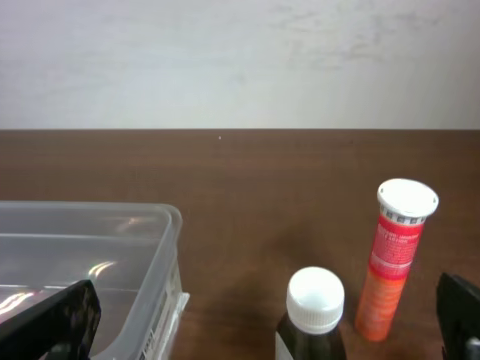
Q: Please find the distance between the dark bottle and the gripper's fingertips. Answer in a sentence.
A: I'd put it at 9 centimetres.
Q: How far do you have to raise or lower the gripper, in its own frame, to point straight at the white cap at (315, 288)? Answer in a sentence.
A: It's 5 centimetres down in the gripper's frame.
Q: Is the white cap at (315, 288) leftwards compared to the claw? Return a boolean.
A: false
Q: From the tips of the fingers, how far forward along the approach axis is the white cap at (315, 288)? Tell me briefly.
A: Approx. 5 centimetres.
